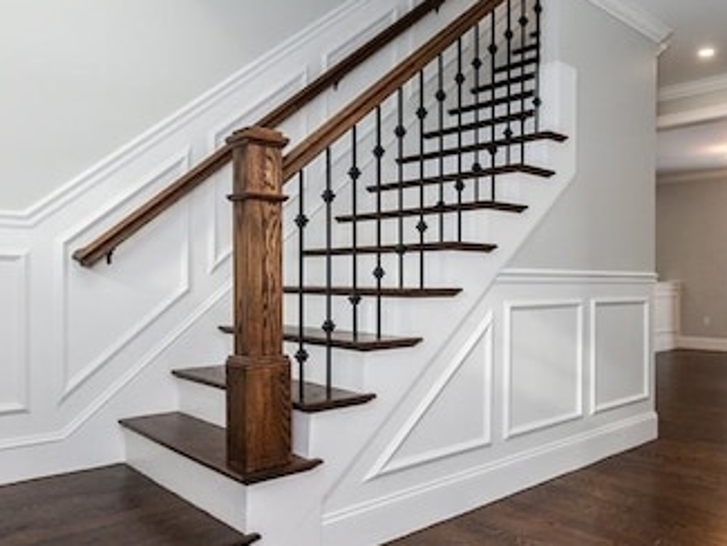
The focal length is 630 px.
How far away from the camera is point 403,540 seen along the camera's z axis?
7.30 feet

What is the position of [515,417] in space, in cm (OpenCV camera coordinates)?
(67, 63, 267)

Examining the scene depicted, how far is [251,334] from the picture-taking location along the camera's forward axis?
194 cm

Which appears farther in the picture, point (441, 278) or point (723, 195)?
point (723, 195)

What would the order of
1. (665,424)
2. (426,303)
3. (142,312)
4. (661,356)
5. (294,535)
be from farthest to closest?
(661,356) → (665,424) → (142,312) → (426,303) → (294,535)

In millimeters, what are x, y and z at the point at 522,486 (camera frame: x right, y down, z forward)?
(702, 936, 2658)

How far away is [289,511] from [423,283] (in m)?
0.99

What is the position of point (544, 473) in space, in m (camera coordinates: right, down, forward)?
(0.83, 0.92, 2.76)

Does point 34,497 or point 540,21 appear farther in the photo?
point 540,21

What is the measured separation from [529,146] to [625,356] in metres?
1.27

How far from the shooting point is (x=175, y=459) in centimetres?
234

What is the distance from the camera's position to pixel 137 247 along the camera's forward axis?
285cm

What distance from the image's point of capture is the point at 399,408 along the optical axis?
2271 millimetres

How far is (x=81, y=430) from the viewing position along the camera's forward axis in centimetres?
271

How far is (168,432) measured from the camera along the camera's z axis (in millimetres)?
2491

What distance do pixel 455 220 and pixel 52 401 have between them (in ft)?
5.74

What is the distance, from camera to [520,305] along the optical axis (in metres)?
2.71

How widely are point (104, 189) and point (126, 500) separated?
4.02 ft

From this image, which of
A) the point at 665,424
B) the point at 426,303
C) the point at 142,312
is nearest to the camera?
the point at 426,303

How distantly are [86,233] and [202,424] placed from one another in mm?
883

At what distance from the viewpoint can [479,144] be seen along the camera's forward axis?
3.14 metres

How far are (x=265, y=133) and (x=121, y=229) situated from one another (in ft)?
2.99

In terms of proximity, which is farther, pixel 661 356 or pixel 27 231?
pixel 661 356
